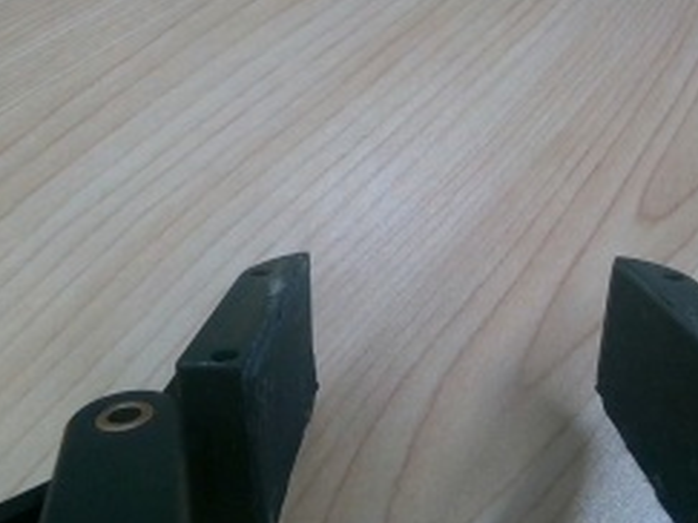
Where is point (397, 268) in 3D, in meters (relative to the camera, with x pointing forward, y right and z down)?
(0.128, 0.010, 0.002)

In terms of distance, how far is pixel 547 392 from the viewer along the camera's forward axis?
0.11 meters

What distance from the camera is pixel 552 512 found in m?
0.10

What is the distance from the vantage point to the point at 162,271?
0.426 feet

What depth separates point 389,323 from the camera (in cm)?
12.1

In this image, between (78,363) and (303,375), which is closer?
(303,375)

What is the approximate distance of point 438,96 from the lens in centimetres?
15.4

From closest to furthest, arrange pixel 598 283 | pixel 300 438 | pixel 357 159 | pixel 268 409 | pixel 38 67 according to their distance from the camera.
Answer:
pixel 268 409
pixel 300 438
pixel 598 283
pixel 357 159
pixel 38 67

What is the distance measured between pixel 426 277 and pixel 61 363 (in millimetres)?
71

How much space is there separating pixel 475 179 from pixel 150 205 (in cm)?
7.1

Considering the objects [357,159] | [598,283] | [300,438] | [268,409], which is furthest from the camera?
[357,159]

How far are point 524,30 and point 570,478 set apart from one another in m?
0.12

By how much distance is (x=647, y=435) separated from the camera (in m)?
0.08

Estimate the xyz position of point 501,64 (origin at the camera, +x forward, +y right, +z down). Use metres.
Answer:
(0.160, 0.040, -0.051)

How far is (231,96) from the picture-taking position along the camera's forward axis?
0.513 feet

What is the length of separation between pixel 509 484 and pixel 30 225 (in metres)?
0.11

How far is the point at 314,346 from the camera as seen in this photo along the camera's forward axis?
0.381 ft

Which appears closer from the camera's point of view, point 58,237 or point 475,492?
point 475,492

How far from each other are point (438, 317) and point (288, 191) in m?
0.04

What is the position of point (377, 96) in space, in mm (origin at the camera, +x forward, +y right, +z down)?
(155, 7, -41)

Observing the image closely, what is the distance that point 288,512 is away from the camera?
0.337 ft

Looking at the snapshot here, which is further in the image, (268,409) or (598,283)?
(598,283)
